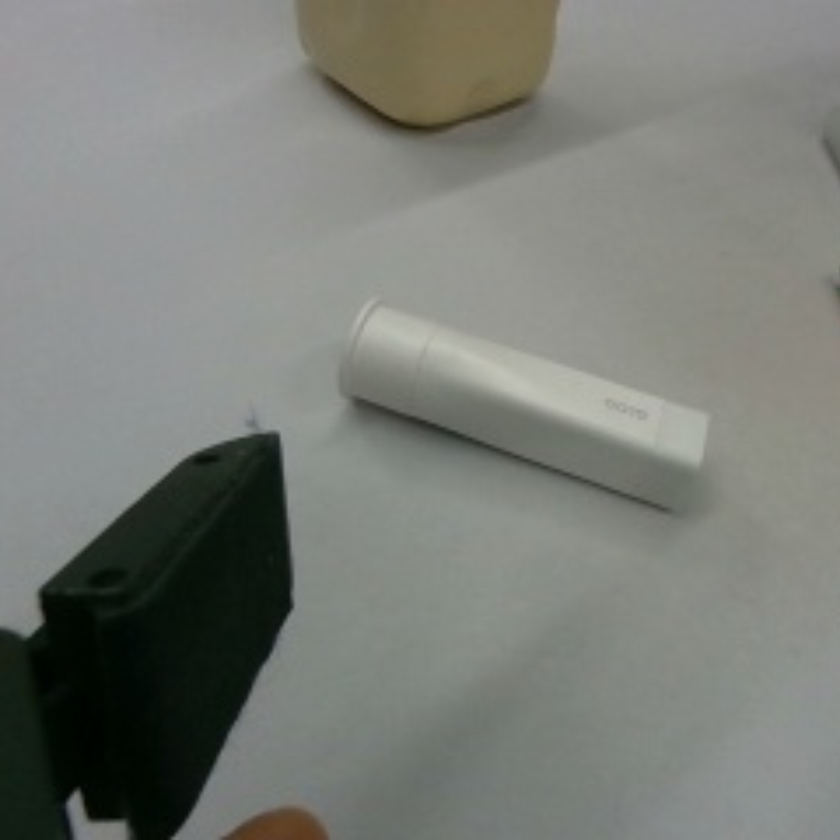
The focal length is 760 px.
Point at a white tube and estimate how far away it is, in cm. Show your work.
Pixel: (579, 425)
Opposite edges: (346, 345), (697, 464)
Apparent size = √((697 - 346)² + (464 - 345)²) = 371 px
Physical size ≈ 8.8 cm
Depth = focal length · physical size / apparent size = 760 · 8.8 / 371 = 18.0 cm
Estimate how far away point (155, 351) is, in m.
0.202
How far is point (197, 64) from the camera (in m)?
0.307
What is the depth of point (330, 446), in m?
0.189
